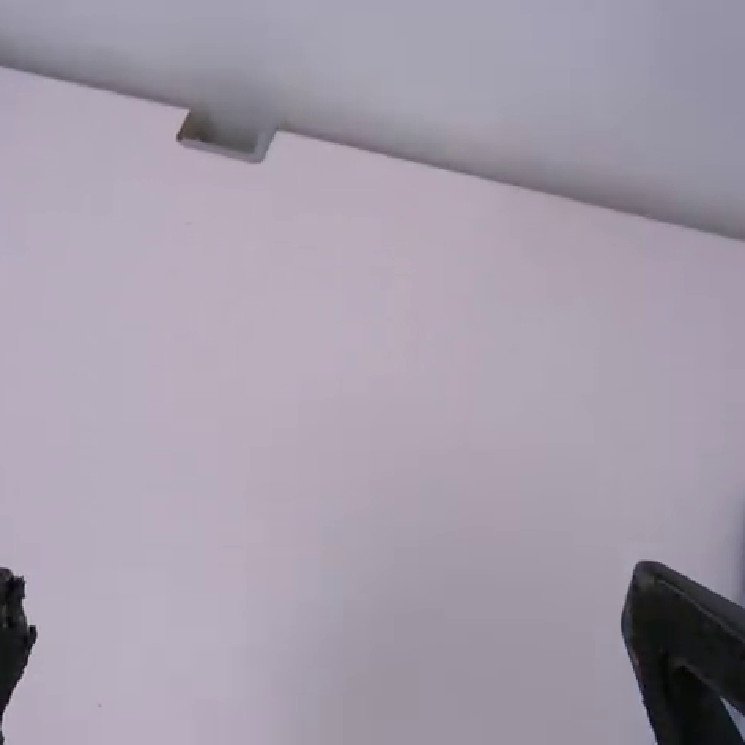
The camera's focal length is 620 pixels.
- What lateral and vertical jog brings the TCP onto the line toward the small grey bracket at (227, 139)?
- 68 mm left / 32 mm up
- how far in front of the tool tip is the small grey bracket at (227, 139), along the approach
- 394 mm
